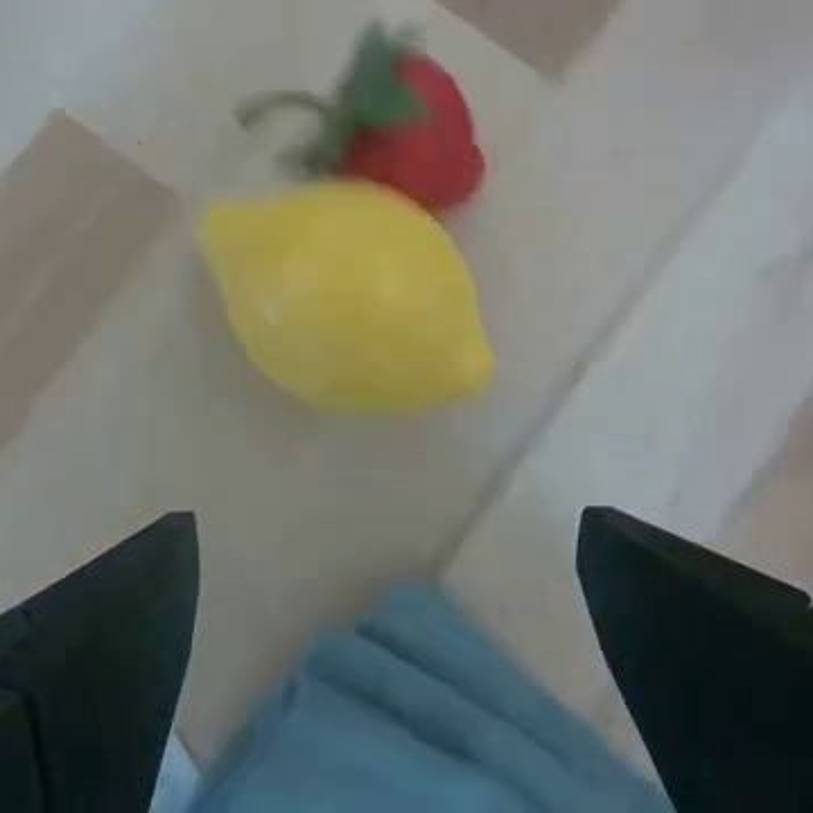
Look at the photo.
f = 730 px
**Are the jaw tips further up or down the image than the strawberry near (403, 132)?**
In the image, the jaw tips appear further down.

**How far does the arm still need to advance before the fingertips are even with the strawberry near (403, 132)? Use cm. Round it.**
Approx. 5 centimeters.

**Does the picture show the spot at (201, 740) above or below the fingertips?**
In the picture, the spot at (201, 740) is below the fingertips.

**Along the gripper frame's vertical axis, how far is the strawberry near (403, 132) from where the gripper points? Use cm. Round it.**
The gripper should go 6 centimeters up.

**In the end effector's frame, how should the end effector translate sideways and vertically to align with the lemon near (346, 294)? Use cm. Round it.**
Move 1 centimeter left and 3 centimeters up.

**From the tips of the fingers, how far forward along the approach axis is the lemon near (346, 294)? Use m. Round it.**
Roughly 0.03 meters ahead of the tips.

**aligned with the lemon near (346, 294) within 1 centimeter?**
No.

